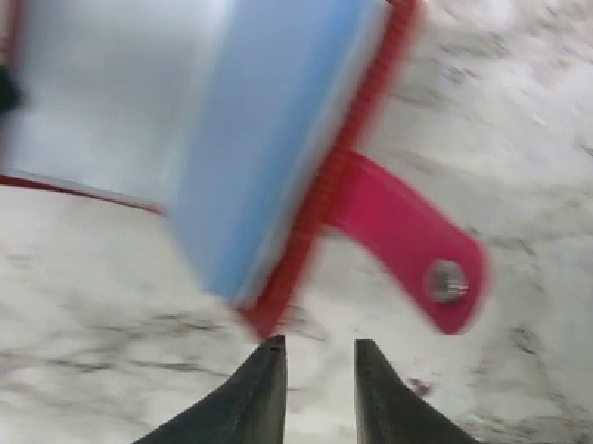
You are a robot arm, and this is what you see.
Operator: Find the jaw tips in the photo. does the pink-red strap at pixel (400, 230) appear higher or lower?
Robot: higher
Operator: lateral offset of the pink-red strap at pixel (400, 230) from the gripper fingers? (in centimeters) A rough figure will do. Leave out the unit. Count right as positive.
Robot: 2
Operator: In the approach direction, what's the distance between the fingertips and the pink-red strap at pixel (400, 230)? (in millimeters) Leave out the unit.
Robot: 21
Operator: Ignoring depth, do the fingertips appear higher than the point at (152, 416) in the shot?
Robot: yes
